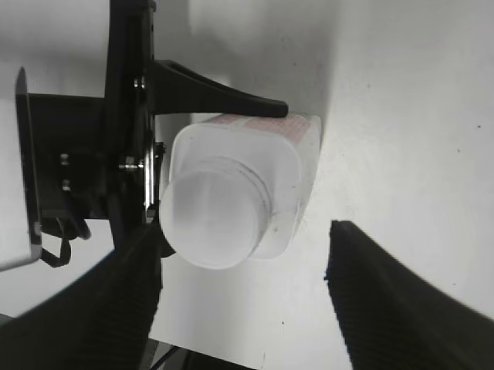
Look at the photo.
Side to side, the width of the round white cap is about 3.7 centimeters.
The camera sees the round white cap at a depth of 13.0 centimeters.
